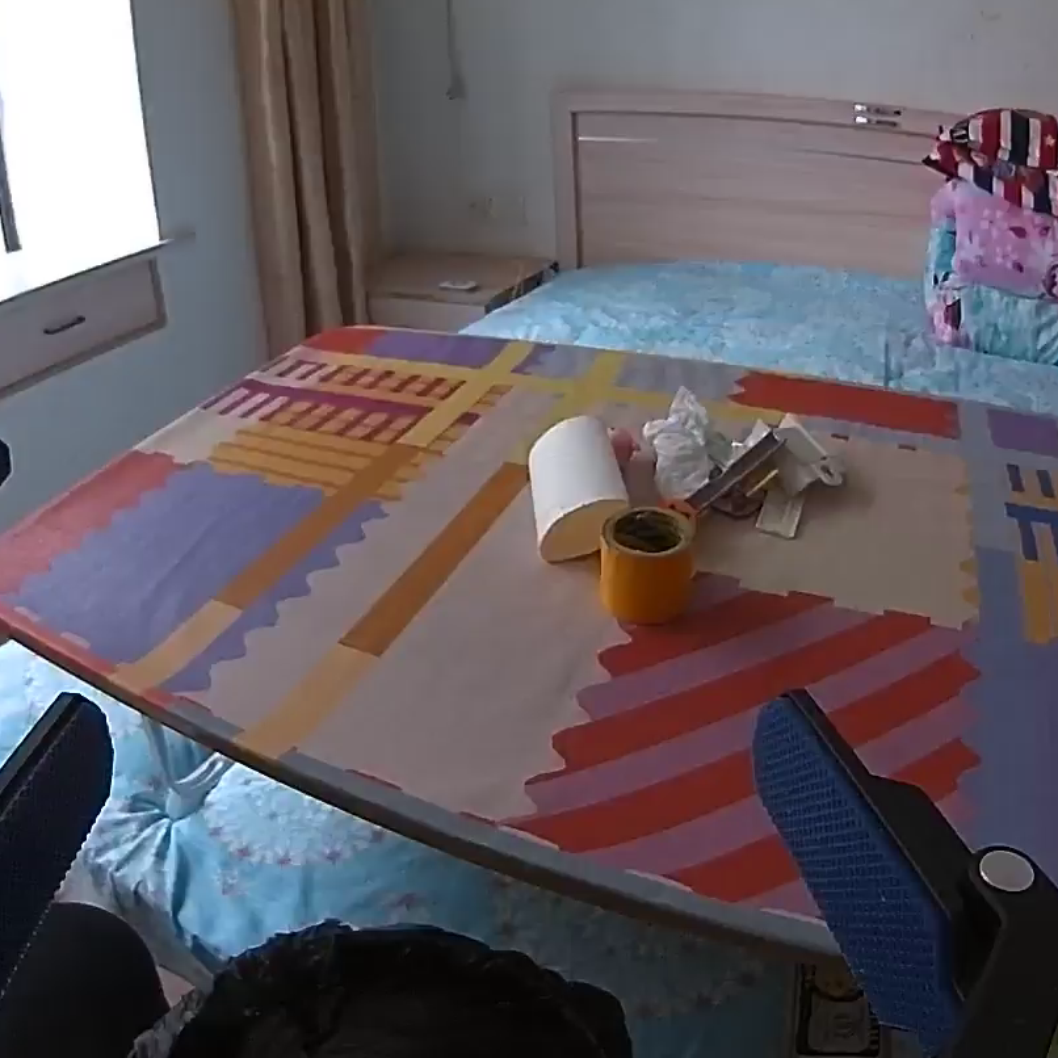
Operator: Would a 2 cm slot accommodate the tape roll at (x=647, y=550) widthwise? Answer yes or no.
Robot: No
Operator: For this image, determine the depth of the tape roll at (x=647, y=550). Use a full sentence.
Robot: The tape roll at (x=647, y=550) appears at a camera distance of 40 cm.
